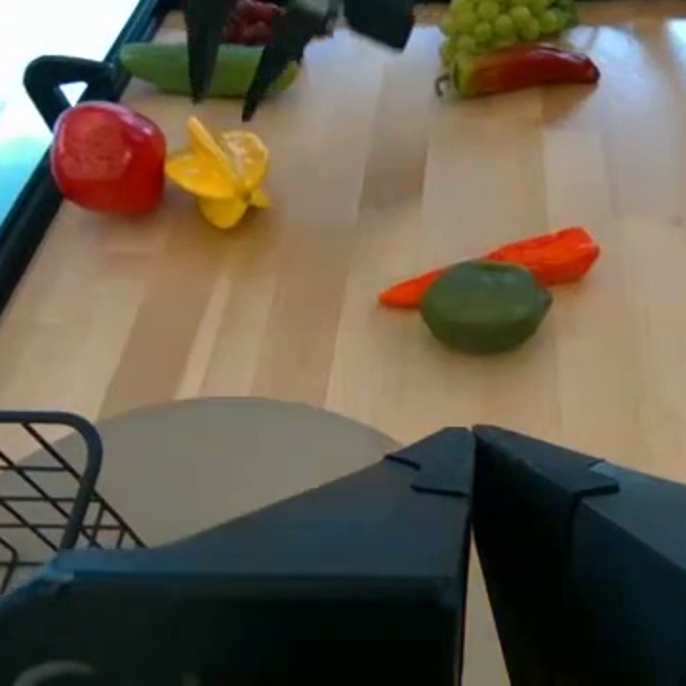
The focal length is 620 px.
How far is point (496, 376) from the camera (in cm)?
38.1
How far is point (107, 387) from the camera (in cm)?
39.3
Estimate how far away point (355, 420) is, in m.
0.370
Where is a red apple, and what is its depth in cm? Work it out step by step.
Location: (107, 153)
Opposite edges: (51, 155), (162, 161)
Apparent size = sqrt((162 - 51)**2 + (161 - 155)**2) = 111 px
True size ~ 7.9 cm
Distance = focal length * true size / apparent size = 620 * 7.9 / 111 = 44.1 cm
